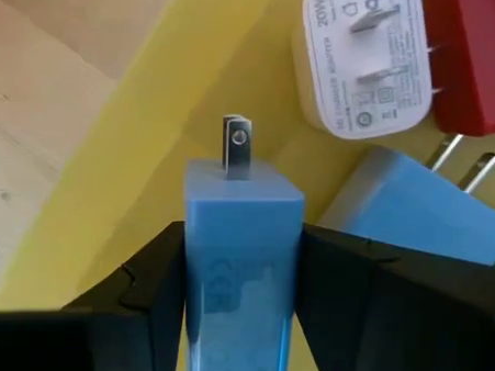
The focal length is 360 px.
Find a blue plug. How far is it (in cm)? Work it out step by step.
Pixel: (243, 200)
Opposite edges: (186, 245), (297, 245)
Apparent span = 297 - 186 = 111 px
True span ≈ 2.6 cm
Distance = focal length × true span / apparent span = 360 × 2.6 / 111 = 8.4 cm
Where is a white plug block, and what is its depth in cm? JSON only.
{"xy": [360, 36], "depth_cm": 8.6}
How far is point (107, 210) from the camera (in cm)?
15.4
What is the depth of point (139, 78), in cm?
14.2
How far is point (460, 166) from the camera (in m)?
0.128
